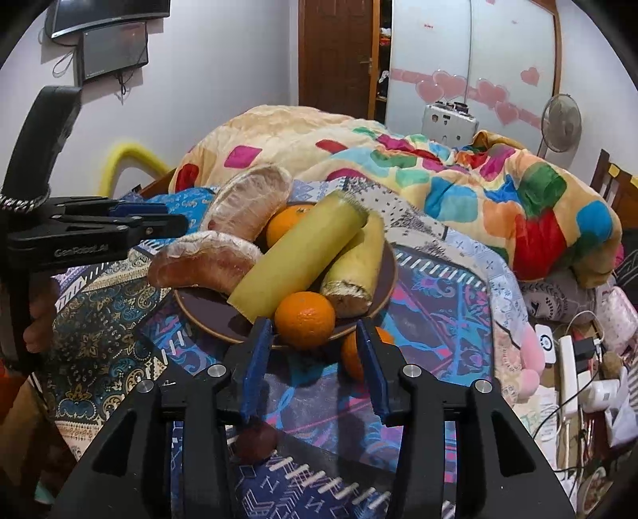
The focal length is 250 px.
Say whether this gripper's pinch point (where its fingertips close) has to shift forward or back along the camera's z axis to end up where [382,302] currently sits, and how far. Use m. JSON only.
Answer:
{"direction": "forward", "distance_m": 0.037}

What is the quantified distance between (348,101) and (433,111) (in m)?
1.202

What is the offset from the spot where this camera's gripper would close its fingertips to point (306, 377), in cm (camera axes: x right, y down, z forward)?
(-0.4, 3.6, 1.9)

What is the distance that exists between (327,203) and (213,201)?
9.6 centimetres

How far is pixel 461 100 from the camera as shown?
1283mm

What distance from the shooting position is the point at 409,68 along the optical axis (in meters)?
1.307

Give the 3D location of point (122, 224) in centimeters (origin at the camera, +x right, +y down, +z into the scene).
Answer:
(-11.2, -2.4, 11.3)

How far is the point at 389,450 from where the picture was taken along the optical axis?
0.352 feet

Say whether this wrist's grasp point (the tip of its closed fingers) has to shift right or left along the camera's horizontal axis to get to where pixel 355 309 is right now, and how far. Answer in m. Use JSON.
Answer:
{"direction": "right", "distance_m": 0.027}

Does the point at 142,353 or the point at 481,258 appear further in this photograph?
the point at 481,258

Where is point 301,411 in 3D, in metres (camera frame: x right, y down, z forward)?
(-0.006, 0.088, 0.130)

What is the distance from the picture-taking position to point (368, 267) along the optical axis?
0.162 meters

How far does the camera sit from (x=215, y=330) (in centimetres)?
14.6

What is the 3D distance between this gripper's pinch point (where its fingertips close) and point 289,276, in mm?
38

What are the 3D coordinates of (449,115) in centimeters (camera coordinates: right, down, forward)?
(86.3, -94.0, 116.3)

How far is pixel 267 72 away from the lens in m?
1.772

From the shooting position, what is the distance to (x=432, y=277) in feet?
0.703

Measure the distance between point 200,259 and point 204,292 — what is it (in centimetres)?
3.3

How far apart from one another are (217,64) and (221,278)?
6.146 feet

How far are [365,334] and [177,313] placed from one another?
0.515 ft

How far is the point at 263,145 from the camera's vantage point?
0.581m

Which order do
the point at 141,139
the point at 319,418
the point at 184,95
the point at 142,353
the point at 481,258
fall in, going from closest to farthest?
the point at 319,418
the point at 142,353
the point at 481,258
the point at 141,139
the point at 184,95

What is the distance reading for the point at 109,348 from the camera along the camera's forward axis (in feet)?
0.480

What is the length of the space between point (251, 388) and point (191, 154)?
0.778 meters

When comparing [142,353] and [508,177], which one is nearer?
[142,353]

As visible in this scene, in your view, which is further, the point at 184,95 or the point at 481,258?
the point at 184,95

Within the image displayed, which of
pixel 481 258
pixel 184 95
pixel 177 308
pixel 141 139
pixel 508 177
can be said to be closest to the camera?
pixel 177 308
